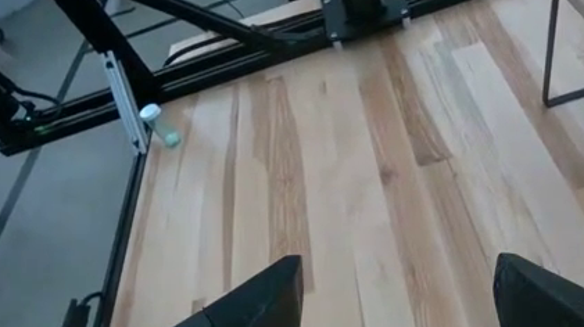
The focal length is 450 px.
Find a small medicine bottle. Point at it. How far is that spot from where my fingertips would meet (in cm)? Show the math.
Where the fingertips would meet: at (402, 273), depth ≈ 10.9 cm
Small medicine bottle: at (151, 112), depth ≈ 59.8 cm
Forward = object depth - fingertip depth = 59.8 - 10.9 = 48.9 cm
Right of the fingertips ≈ -28.6 cm
Down from the fingertips ≈ -13.1 cm
Total distance = sqrt(forward^2 + right^2 + down^2) = sqrt(48.9^2 + (-28.6)^2 + (-13.1)^2) = 58.1 cm
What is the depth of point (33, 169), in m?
2.276
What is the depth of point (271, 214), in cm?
51.5
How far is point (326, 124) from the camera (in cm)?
58.2
